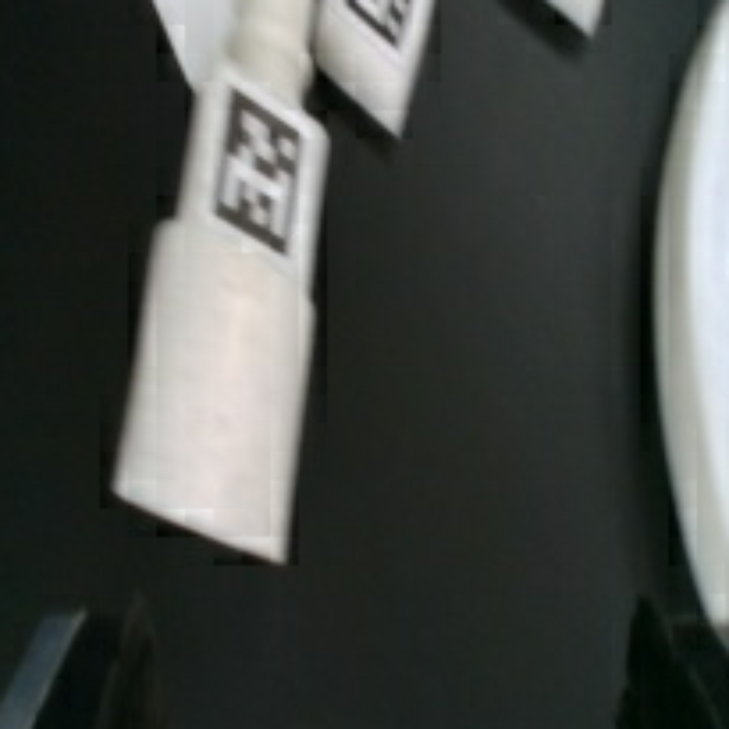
Is pixel (x=606, y=229) at less than 40 cm from the camera? Answer: Yes.
From pixel (x=606, y=229), how far is pixel (x=215, y=474) in cm? Round it. Answer: 13
Is pixel (x=538, y=435) more than 10 cm from where the picture was taken? Answer: Yes.
